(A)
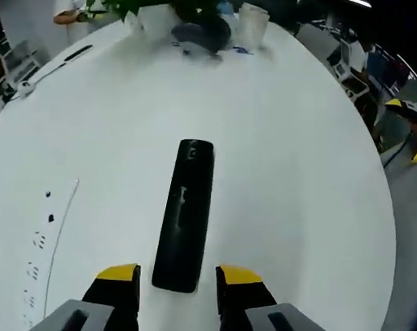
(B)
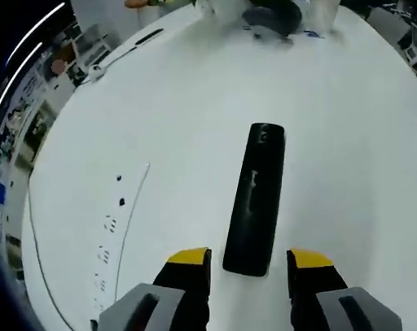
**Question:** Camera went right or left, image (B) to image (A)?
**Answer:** right

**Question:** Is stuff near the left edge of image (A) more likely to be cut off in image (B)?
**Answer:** no

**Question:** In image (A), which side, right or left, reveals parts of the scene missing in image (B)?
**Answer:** right

